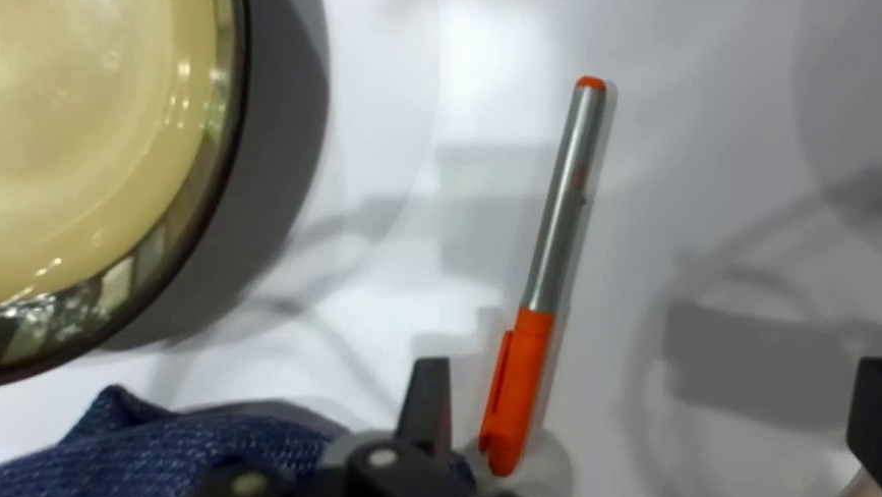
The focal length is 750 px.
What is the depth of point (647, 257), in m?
0.256
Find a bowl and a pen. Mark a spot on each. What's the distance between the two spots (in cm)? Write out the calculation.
Bowl: pixel (15, 124), depth ≈ 22.9 cm
Pen: pixel (560, 226), depth ≈ 24.5 cm
Gap in the image plane ≈ 17.0 cm
Depth gap = 24.5 - 22.9 = 1.6 cm
Distance = sqrt(gap in the image plane^2 + depth gap^2) = sqrt(17.0^2 + 1.6^2) = 17.1 cm
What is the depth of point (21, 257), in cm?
23.0
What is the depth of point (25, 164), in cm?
23.2
